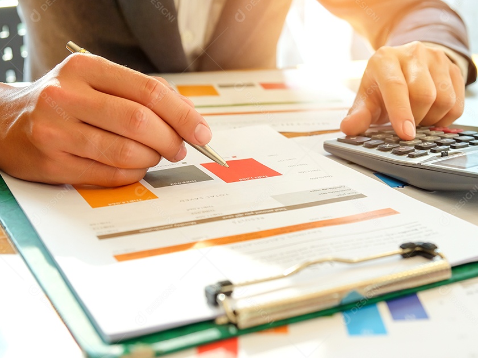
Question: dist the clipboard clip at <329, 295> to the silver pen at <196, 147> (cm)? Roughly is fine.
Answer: 18 cm

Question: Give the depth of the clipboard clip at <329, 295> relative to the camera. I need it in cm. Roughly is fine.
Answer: 38 cm

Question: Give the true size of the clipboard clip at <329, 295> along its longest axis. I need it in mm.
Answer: 111 mm

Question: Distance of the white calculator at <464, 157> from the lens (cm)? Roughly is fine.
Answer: 52 cm

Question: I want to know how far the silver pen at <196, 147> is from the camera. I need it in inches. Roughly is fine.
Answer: 21 in

